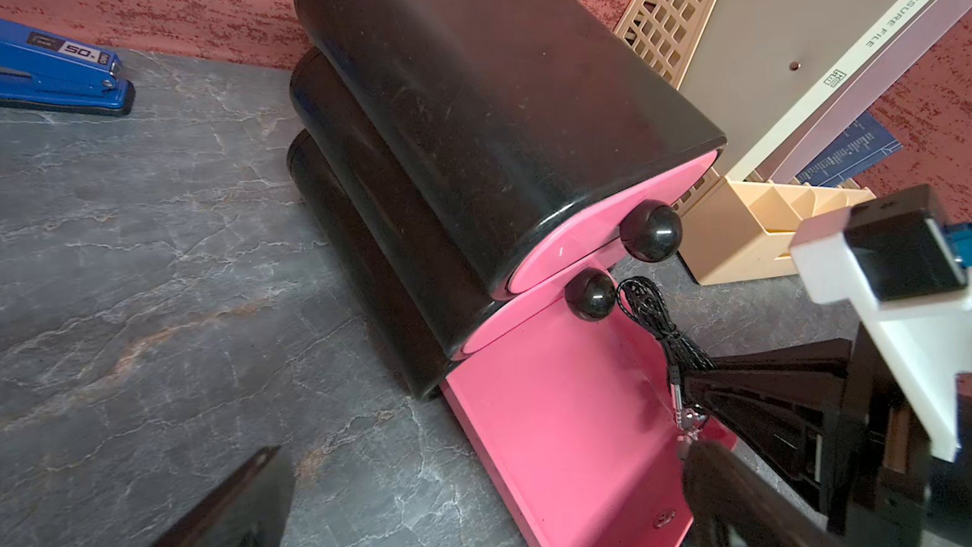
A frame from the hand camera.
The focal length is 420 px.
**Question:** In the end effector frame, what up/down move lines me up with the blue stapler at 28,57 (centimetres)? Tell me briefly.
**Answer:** The blue stapler at 28,57 is 5.8 cm up.

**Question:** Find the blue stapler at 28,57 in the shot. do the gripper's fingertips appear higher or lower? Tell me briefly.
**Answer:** In the shot, the gripper's fingertips appear lower than the blue stapler at 28,57.

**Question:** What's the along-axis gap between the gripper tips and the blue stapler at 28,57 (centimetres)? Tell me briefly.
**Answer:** Approx. 23.1 cm.

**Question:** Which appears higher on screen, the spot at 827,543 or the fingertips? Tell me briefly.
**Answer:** The fingertips are higher in the shot.

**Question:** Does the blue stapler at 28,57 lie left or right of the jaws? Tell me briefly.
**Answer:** For the blue stapler at 28,57, it's left.

